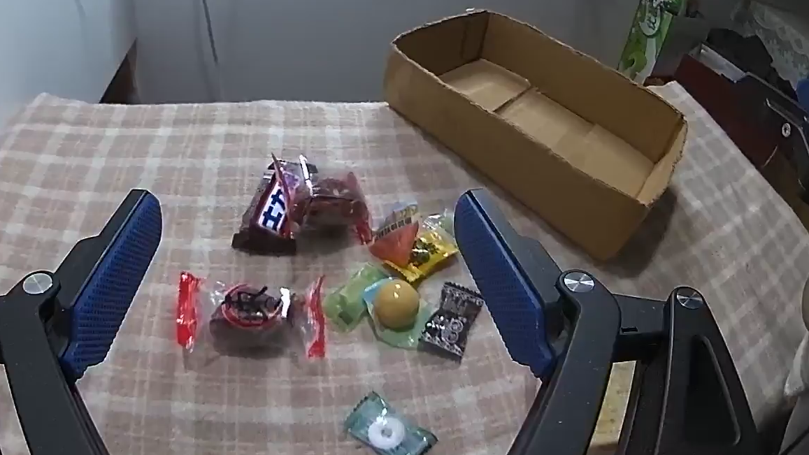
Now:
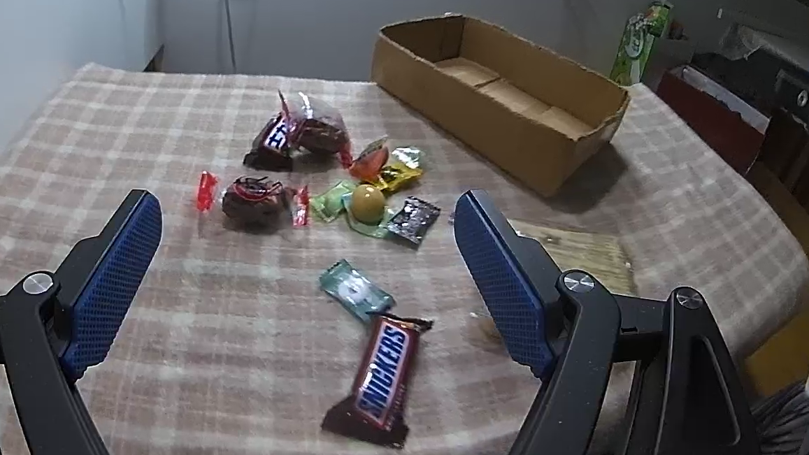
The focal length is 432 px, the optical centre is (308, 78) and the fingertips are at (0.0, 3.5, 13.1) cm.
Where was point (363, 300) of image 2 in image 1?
[399, 445]
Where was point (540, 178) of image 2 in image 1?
[598, 241]
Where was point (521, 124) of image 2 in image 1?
[579, 178]
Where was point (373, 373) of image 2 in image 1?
out of view
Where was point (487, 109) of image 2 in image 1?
[534, 152]
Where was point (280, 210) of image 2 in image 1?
[285, 328]
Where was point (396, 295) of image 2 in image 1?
[437, 430]
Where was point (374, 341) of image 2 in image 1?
out of view
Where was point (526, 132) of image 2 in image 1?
[586, 189]
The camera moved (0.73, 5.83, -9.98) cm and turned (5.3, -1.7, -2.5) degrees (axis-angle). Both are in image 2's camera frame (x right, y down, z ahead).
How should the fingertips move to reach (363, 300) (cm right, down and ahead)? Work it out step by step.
Same point in image 1: (399, 445)
Lens distortion: too large to triangulate
Depth by eye: about 22.7 cm
Right of the camera: about 3.2 cm
Down from the camera: about 13.0 cm
Offset = (right, down, depth) - fingertips = (3.2, 13.0, 22.7) - (0.0, 3.5, 13.1) = (3.2, 9.5, 9.6) cm
Between the fingers? no
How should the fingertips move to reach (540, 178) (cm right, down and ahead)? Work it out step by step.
Same point in image 1: (598, 241)
Lens distortion: too large to triangulate
Depth by eye: about 31.4 cm
Right of the camera: about 19.2 cm
Down from the camera: about 8.3 cm
Offset = (right, down, depth) - fingertips = (19.2, 8.3, 31.4) - (0.0, 3.5, 13.1) = (19.2, 4.8, 18.3) cm
Between the fingers? no
